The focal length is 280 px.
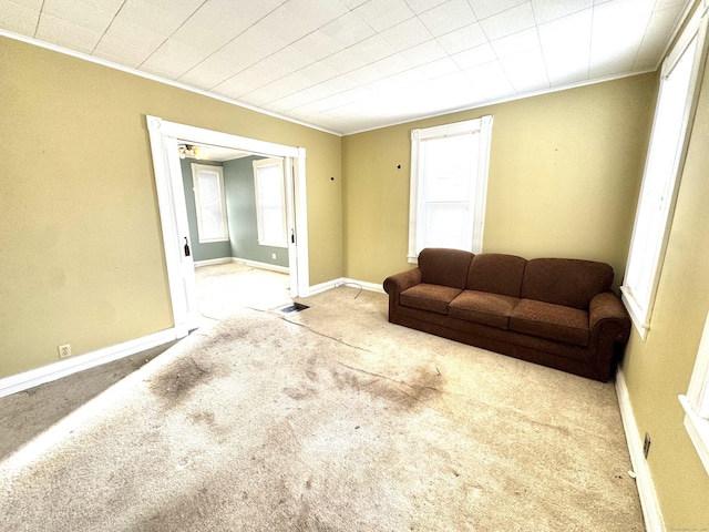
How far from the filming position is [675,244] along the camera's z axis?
57.7 inches

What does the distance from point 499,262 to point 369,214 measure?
6.93 ft

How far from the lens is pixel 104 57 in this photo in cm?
228

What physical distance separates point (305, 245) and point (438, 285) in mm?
2048

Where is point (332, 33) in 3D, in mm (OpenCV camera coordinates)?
(-152, -1630, 1978)

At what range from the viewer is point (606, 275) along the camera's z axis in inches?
104

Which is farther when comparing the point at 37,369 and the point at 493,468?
the point at 37,369

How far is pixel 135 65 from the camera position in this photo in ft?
7.95

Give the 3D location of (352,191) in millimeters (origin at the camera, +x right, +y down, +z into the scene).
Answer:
(-28, -1247, 4695)

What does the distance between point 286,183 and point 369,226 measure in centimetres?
145

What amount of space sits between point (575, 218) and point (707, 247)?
6.67 feet

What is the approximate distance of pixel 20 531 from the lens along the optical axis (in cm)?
121

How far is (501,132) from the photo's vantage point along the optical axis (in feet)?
10.6

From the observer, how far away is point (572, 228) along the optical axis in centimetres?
294

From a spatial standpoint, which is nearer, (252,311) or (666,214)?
(666,214)

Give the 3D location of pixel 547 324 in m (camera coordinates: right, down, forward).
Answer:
(1.62, 0.49, 2.36)

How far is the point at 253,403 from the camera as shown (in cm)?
202

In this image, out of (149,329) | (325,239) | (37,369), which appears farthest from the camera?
(325,239)

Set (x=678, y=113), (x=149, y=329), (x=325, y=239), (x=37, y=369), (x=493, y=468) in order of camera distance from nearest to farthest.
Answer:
(x=493, y=468), (x=678, y=113), (x=37, y=369), (x=149, y=329), (x=325, y=239)

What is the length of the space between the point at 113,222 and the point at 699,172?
13.0 feet

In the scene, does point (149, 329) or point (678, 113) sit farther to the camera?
point (149, 329)

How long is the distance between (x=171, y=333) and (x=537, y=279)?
390 centimetres

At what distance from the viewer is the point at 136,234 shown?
2664mm
